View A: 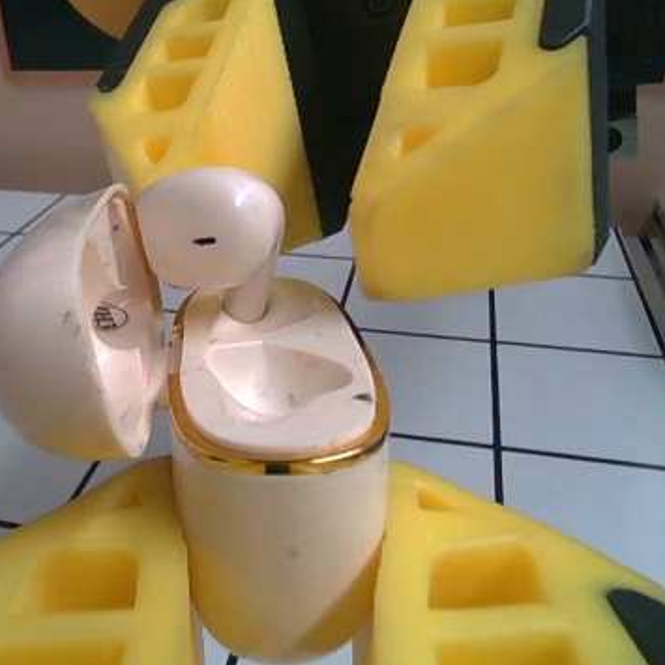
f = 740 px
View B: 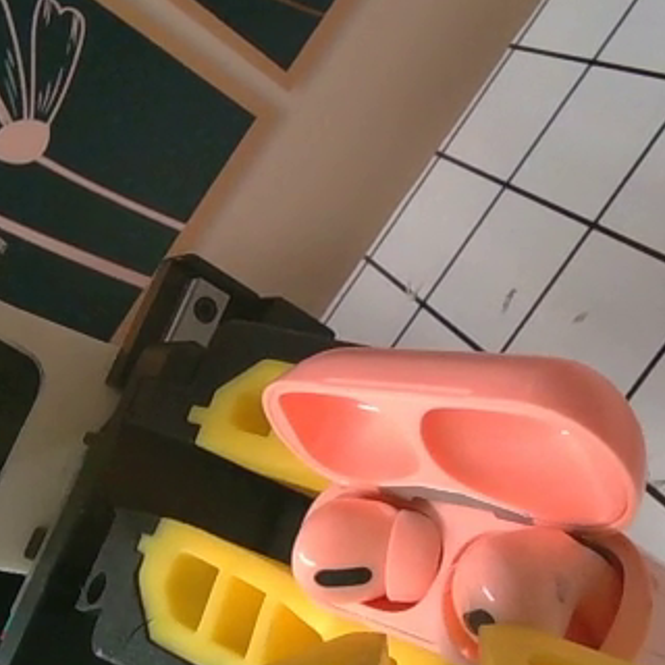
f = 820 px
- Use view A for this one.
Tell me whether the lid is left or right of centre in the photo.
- left
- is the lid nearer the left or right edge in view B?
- right
